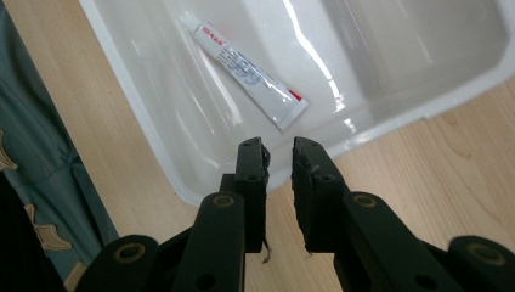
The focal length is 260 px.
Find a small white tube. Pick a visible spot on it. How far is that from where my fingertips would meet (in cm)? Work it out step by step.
Where the fingertips would meet: pixel (277, 166), depth ≈ 11.2 cm
Small white tube: pixel (247, 69), depth ≈ 25.0 cm
Ahead = object depth - fingertip depth = 25.0 - 11.2 = 13.8 cm
Right of the fingertips ≈ -1.8 cm
Down from the fingertips ≈ -8.1 cm
Total distance = √(ahead² + right² + down²) = √(13.8² + (-1.8)² + (-8.1)²) = 16.1 cm
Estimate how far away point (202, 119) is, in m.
0.261
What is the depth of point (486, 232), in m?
0.246
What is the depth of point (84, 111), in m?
0.273
